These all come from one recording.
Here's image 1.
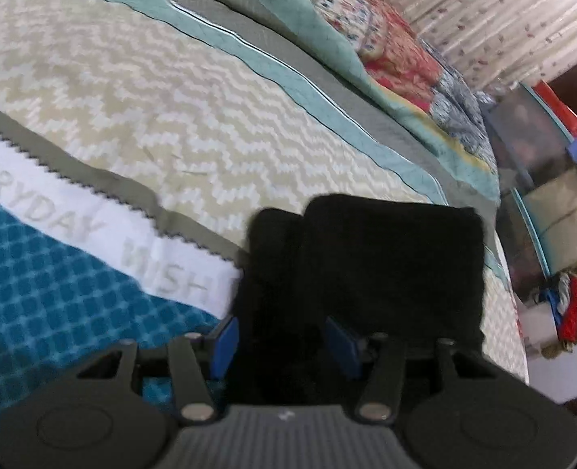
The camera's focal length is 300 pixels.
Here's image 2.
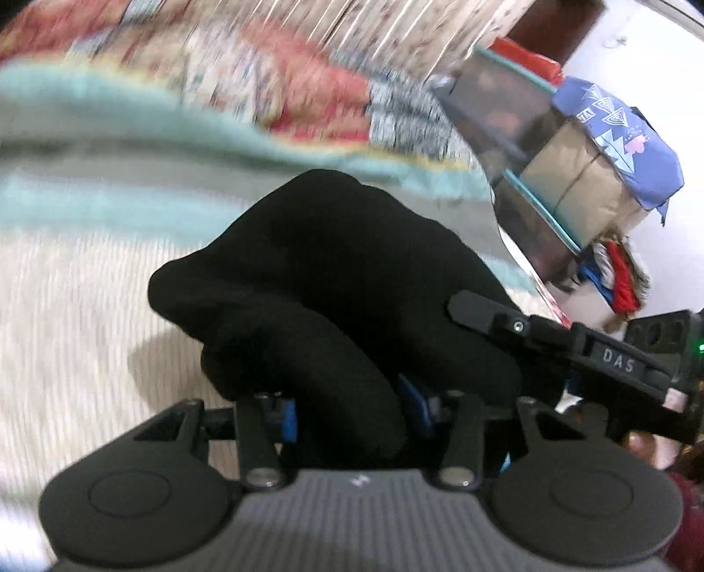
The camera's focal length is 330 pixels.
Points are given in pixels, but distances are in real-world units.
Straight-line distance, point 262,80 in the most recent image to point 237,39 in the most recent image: 0.178 metres.
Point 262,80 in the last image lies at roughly 0.446 metres from the camera.
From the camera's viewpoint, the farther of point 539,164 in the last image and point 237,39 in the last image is point 539,164 in the last image.
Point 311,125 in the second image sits 0.535 metres from the camera.
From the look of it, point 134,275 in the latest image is 0.278 metres from the camera.
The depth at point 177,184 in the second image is 0.380 metres.
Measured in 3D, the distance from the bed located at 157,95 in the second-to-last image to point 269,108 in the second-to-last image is 0.149 metres.
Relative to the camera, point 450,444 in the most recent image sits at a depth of 0.072 metres.
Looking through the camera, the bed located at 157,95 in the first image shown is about 0.227 metres away.
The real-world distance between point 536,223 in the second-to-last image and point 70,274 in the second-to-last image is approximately 1.190 metres.
